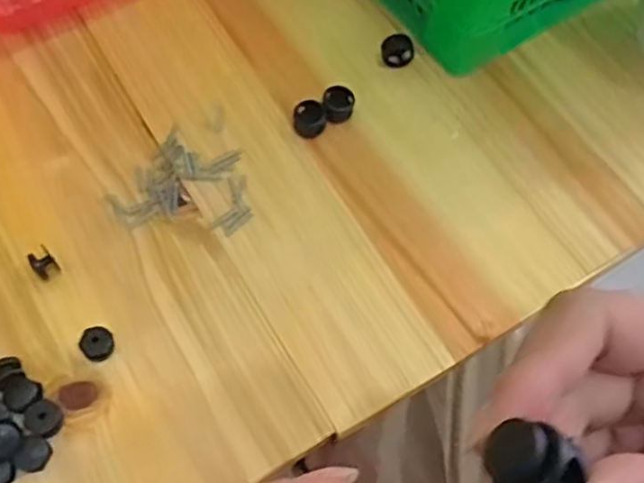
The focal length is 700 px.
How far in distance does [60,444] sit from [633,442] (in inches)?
8.34

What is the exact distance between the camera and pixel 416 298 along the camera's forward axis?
0.322 m

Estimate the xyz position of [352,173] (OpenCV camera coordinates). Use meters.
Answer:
(0.015, -0.034, 0.349)

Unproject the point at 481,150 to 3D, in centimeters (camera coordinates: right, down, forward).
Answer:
(8.2, -4.7, 36.1)

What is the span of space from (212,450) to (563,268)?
0.593ft

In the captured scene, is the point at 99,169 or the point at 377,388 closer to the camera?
the point at 377,388

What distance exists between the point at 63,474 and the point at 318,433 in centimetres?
10.2

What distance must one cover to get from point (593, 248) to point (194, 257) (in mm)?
191

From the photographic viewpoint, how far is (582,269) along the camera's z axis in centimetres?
33.2

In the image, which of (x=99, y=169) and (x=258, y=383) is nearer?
(x=258, y=383)

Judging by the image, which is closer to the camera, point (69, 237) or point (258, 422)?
point (258, 422)

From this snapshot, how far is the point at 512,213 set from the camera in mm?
344

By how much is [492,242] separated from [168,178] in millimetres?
159

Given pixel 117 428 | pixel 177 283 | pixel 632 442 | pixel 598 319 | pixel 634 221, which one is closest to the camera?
pixel 598 319

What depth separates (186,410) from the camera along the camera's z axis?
290 mm

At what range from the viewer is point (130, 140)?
1.141ft

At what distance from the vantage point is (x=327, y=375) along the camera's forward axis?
0.993 feet

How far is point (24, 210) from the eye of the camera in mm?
325

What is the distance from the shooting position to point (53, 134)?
1.135 ft

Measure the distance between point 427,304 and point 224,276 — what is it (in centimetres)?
9.4

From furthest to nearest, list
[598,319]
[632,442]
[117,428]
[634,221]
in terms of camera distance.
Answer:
[634,221] → [117,428] → [632,442] → [598,319]

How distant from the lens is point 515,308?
0.320m

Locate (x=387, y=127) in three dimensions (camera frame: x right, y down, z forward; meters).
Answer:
(0.034, -0.059, 0.363)
